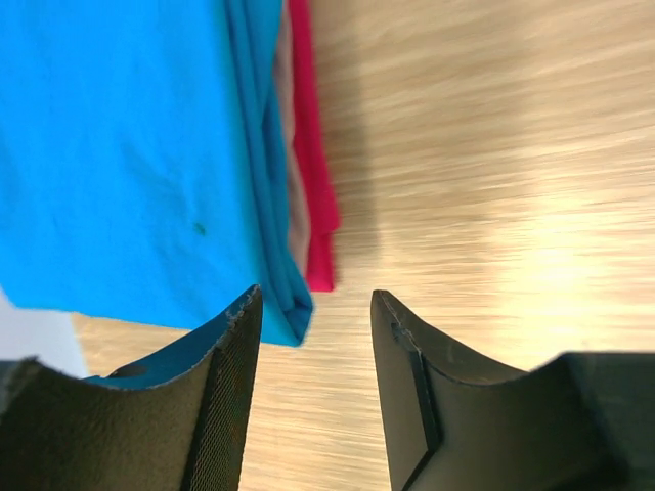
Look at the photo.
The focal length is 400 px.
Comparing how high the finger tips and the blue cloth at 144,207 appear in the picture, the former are lower.
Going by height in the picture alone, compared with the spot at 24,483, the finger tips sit higher.
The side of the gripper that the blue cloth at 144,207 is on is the left.
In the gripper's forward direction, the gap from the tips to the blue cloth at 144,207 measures 4.8 cm.
